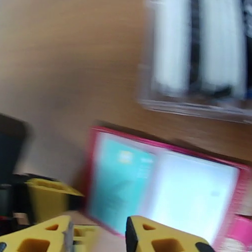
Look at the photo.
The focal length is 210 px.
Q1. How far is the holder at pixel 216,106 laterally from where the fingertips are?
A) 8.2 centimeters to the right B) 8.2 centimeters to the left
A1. A

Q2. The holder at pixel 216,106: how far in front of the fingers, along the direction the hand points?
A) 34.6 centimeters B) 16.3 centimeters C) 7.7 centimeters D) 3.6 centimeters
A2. C

